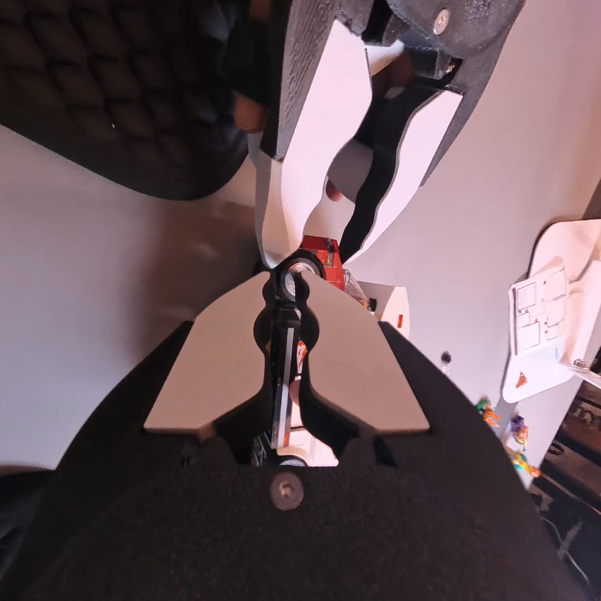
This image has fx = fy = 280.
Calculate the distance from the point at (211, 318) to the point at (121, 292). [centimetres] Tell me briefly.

approx 10.0 centimetres

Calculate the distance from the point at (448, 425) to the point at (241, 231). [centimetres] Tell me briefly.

approx 15.3 centimetres

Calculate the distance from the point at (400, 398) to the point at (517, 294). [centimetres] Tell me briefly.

approx 32.8 centimetres

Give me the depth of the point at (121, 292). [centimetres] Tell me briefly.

16.1 centimetres, roughly.

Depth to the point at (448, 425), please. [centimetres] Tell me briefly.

Looks like 6.7 centimetres.

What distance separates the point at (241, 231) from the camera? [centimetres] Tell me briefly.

Looks like 18.0 centimetres.

